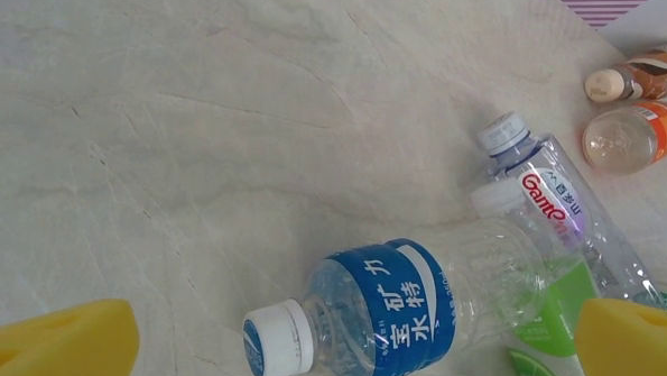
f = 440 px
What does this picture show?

Several plastic drink bottles lie on a pale marbled surface, with two yellow gripper fingers at the lower edges of the view.

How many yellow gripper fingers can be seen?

Two yellow fingers

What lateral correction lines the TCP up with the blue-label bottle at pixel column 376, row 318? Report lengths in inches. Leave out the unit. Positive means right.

0.4

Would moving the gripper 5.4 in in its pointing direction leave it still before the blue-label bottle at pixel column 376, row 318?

No

